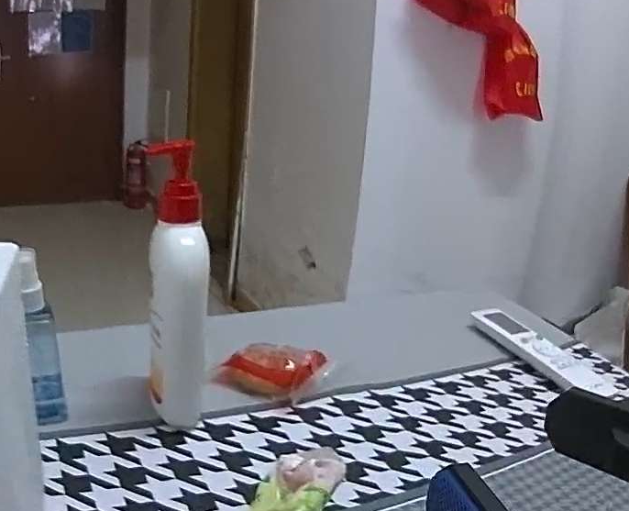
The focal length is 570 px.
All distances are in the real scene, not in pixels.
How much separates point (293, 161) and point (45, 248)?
1.65 metres

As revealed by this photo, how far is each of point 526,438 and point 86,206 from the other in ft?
11.65

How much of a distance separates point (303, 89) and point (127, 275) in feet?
4.30

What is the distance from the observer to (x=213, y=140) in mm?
2814

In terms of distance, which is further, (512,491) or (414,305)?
(414,305)

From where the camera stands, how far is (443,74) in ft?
4.90

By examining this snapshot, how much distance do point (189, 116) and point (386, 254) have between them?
1.58 m

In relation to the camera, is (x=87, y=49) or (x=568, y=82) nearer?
(x=568, y=82)

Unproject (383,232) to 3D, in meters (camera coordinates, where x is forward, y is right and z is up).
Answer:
(1.567, 0.194, 0.064)

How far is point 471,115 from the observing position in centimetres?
157.9

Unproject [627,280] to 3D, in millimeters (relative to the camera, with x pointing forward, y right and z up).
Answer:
(2302, 1448, -79)

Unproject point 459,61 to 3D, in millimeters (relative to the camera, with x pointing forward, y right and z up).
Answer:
(1503, 428, 542)

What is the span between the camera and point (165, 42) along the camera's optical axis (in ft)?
10.31

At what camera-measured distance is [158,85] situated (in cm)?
335.2

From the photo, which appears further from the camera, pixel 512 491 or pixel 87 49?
pixel 87 49

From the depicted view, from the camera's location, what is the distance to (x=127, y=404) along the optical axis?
40.2cm

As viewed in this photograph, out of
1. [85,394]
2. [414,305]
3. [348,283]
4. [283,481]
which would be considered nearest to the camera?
[283,481]

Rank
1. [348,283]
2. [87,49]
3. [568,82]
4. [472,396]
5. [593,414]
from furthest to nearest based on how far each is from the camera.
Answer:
[87,49]
[568,82]
[348,283]
[472,396]
[593,414]

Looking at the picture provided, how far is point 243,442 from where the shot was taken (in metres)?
0.38

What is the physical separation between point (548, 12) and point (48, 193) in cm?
320.7

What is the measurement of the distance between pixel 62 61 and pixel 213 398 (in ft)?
11.57

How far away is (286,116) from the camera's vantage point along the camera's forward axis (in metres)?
1.86

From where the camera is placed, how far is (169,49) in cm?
306.5
